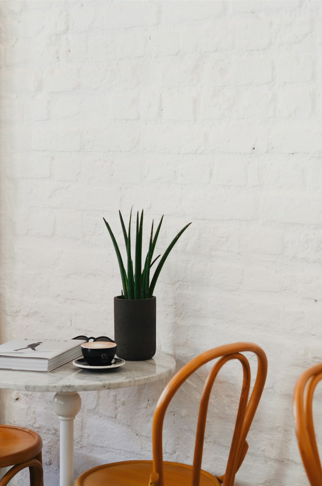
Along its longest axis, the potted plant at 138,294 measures 0.43 m.
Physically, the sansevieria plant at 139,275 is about 0.26 m in length.
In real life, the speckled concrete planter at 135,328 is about 0.18 m long.
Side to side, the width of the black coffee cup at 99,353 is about 0.09 m.
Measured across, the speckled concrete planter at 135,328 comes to 0.12 m.
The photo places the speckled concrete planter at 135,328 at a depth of 2.11 m.
